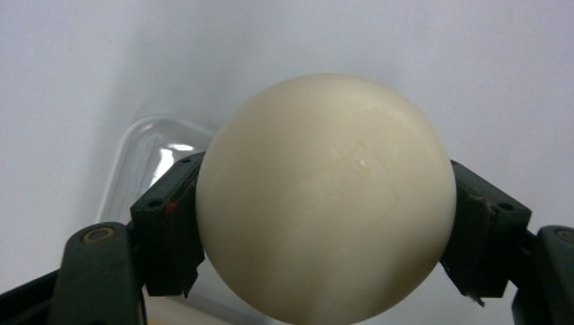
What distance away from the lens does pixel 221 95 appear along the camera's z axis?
0.157m

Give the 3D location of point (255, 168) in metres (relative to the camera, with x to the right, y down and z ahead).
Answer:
(-0.008, 0.001, 0.071)

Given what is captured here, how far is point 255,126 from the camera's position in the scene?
0.071m

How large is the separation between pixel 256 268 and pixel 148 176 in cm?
11.7

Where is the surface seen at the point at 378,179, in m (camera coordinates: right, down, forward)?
(0.021, 0.004, 0.068)

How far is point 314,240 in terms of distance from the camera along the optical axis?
0.233 feet

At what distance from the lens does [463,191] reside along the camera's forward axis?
76 millimetres

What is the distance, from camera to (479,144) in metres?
0.152

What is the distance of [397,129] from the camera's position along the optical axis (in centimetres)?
6.9

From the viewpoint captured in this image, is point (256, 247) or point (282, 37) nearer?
point (256, 247)

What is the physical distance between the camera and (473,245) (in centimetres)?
7.2

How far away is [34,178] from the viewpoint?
0.171m

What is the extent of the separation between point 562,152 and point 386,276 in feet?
0.476

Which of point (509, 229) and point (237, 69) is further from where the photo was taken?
point (237, 69)

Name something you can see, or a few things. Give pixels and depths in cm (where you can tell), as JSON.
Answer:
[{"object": "ball", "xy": [325, 197], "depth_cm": 6.9}, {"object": "clear container", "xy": [145, 159]}]

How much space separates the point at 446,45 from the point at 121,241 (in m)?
0.161

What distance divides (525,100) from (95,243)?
7.48 inches

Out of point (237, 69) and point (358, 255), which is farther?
point (237, 69)
